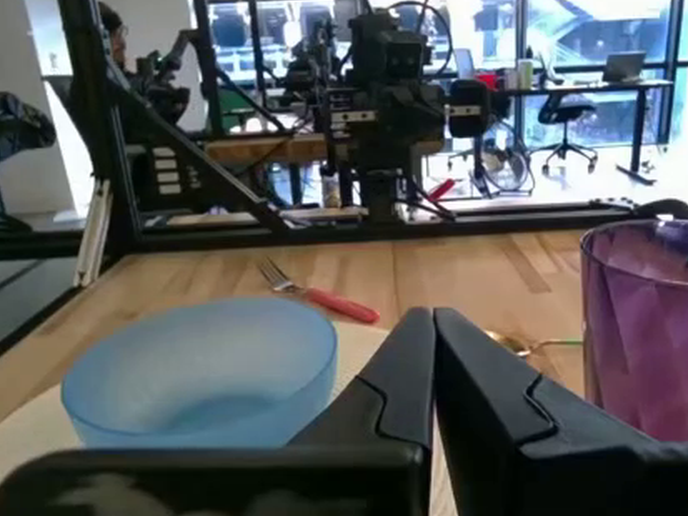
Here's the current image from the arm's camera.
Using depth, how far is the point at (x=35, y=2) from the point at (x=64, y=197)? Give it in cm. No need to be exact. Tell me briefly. About 133 centimetres, straight-line.
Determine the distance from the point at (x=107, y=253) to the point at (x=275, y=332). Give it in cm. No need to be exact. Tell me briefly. 43 centimetres
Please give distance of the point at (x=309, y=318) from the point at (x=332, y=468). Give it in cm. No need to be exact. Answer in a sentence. It's about 37 centimetres.
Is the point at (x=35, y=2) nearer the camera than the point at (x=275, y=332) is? No.
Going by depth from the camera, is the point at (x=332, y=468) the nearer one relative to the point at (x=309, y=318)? Yes.
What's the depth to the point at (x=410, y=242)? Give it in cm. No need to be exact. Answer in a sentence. It's roughly 75 centimetres from the lens.
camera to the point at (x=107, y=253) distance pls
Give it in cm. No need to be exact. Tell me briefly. 76 centimetres or so.
